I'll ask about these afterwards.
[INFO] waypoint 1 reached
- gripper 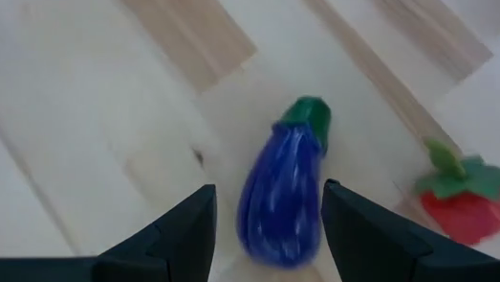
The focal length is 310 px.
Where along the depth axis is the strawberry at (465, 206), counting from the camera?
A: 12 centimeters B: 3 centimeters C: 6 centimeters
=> A
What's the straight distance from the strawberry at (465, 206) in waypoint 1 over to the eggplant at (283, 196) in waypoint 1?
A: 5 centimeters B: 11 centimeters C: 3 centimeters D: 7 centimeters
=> D
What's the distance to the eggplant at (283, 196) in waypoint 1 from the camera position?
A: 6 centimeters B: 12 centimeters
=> B
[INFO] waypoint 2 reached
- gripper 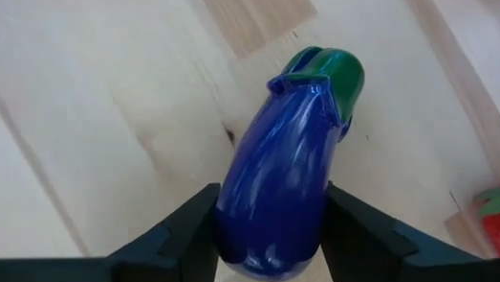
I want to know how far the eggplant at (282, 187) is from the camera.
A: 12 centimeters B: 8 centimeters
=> B
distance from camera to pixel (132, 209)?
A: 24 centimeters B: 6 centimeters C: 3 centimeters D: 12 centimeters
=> D
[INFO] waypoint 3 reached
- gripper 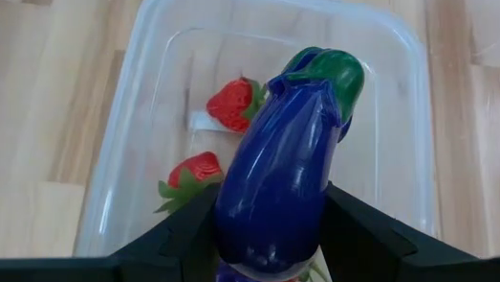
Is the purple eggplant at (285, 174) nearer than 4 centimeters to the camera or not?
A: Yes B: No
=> B
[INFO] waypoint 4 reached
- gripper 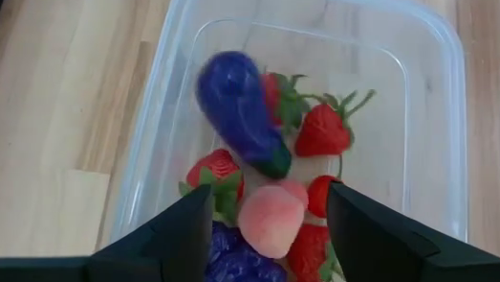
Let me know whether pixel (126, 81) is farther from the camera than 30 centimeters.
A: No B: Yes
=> A
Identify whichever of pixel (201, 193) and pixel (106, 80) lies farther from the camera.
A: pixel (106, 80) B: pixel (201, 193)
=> A
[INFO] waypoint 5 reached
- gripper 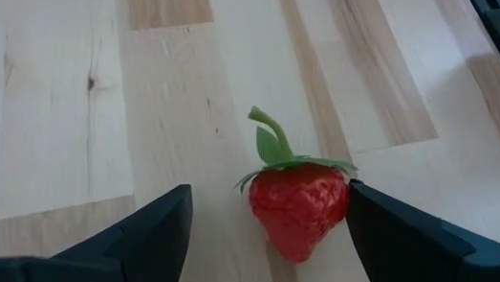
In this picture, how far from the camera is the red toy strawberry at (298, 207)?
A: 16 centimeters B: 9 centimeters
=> B
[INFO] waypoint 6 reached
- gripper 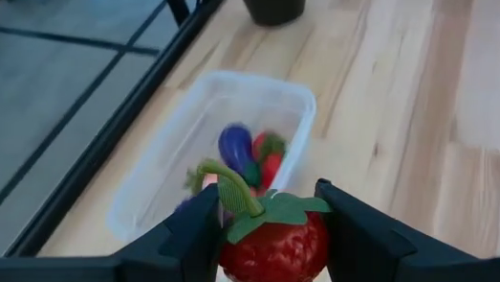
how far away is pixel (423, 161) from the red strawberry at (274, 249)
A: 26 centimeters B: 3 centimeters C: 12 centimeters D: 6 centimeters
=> A
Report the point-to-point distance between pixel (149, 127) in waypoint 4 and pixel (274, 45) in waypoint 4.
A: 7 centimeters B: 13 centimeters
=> B
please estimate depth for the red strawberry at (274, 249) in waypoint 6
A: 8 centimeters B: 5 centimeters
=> A
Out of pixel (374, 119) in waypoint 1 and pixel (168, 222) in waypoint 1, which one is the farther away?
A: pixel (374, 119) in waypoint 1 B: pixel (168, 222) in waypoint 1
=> A
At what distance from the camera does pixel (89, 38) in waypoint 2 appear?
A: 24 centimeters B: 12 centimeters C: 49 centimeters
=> B
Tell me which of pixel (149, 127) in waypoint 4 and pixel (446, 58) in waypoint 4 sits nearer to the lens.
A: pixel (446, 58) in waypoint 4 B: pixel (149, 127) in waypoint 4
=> B
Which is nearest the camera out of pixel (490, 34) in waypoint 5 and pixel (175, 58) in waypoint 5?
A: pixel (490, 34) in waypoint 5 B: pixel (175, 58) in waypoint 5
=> B
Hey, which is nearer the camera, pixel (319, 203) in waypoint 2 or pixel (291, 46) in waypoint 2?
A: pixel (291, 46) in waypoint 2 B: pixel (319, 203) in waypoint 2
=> B
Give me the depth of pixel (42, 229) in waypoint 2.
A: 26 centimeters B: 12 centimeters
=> B
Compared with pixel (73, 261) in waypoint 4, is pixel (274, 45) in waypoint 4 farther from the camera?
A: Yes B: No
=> A
